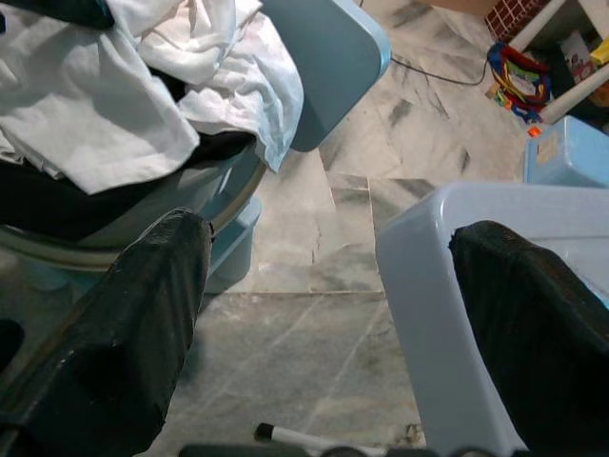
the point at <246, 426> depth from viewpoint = 0.80m
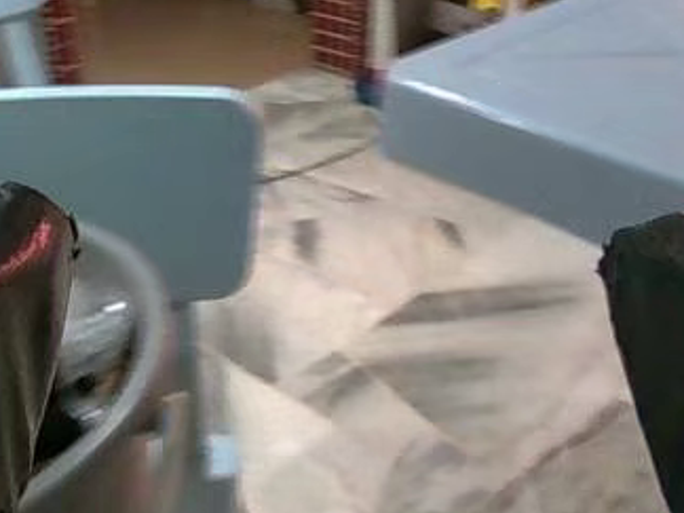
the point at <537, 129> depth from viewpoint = 0.37m
